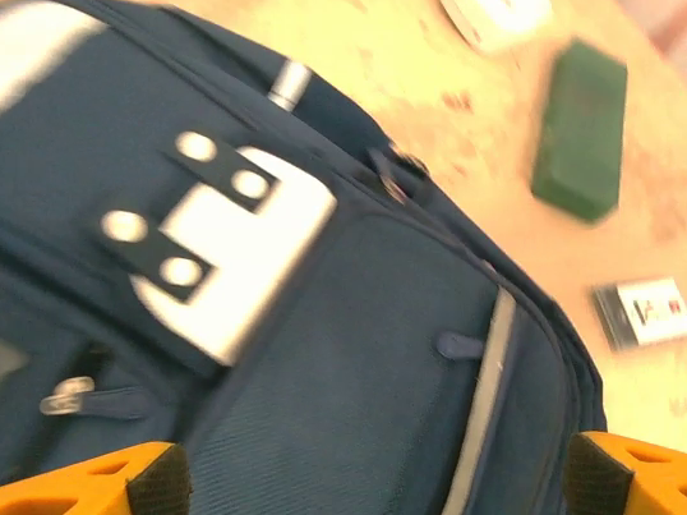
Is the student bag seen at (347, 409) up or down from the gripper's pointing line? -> Down
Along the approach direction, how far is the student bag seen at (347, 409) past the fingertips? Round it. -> Approx. 12 centimeters
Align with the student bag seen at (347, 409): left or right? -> Left
